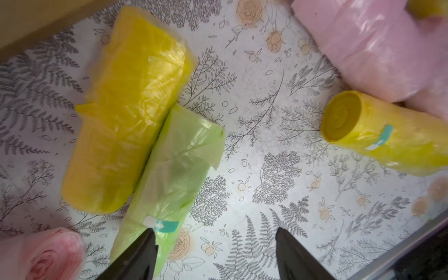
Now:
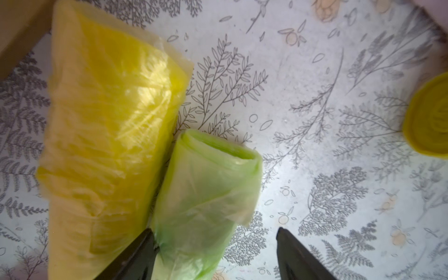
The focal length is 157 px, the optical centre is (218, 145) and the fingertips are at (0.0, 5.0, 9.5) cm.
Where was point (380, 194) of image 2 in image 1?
[310, 175]
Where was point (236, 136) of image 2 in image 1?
[212, 114]
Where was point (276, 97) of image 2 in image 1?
[241, 92]
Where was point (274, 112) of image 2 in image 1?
[239, 102]
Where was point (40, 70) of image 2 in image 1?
[75, 40]
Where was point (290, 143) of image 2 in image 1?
[249, 126]
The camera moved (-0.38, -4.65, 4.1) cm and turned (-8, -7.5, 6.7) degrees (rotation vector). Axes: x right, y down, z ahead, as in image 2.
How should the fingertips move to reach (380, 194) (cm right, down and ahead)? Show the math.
In image 1: (310, 175)
Lens distortion: small
Corrected for the turn = (310, 175) rotated by (8, 7.5, -6.7) degrees = (341, 141)
Disparity in y = 141 - 194 = -53 px
Pixels from centre = 141 - 145 = -4 px
Depth = (focal length * move down - pixels from centre * move ahead) / disparity = (157 * (-4.65) - (-4) * 4.1) / (-53) = (-730.05 - (-16.4)) / (-53) = -713.65 / (-53) = 13.5 cm
Right of the camera ~ 14.1 cm
Down from the camera ~ 3.9 cm
From the fingertips = (right, down, depth) - fingertips = (14.1, 3.9, 13.5) - (0.0, 5.0, 9.5) = (14.1, -1.1, 4.0) cm
Between the fingers? no
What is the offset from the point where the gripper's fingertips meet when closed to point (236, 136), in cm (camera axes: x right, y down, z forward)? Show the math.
In image 1: (212, 114)
Lens distortion: small
Corrected for the turn = (212, 114) rotated by (8, 7.5, -6.7) degrees = (228, 90)
Disparity in y = 90 - 136 = -46 px
Pixels from centre = 90 - 145 = -55 px
Depth = (focal length * move down - pixels from centre * move ahead) / disparity = (157 * (-4.65) - (-55) * 4.1) / (-46) = (-730.05 - (-225.5)) / (-46) = -504.55 / (-46) = 11.0 cm
Right of the camera = (x - centre x) * depth / focal length = (236 - 218) * 11.0 / 157 = 1.3 cm
Down from the camera = (y - centre y) * depth / focal length = (136 - 145) * 11.0 / 157 = -0.6 cm
From the fingertips = (right, down, depth) - fingertips = (1.3, -0.6, 11.0) - (0.0, 5.0, 9.5) = (1.3, -5.6, 1.5) cm
Between the fingers? no
